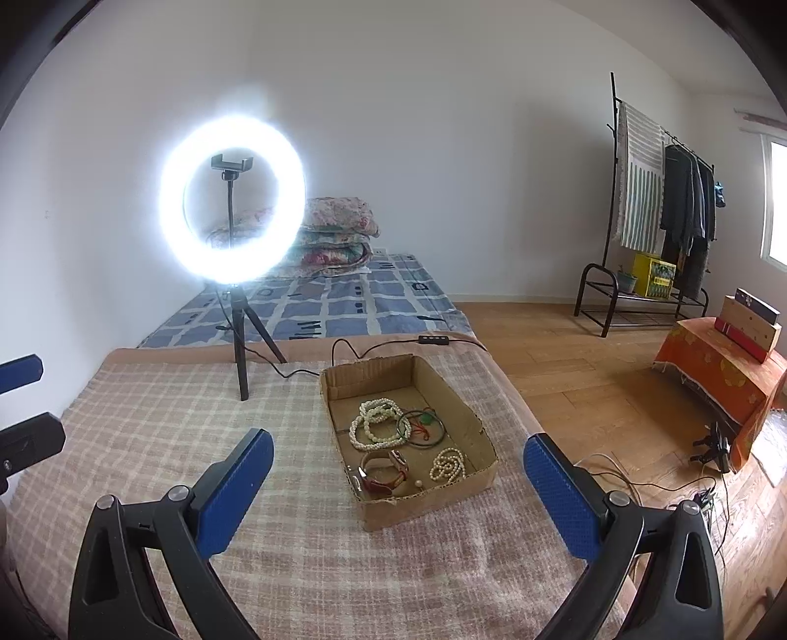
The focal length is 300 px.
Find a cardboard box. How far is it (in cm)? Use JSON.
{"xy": [406, 378], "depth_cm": 52.4}
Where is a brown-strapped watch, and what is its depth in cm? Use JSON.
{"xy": [394, 459], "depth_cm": 34.8}
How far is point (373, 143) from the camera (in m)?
1.394
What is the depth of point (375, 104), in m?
1.282
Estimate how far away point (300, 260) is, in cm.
118.3
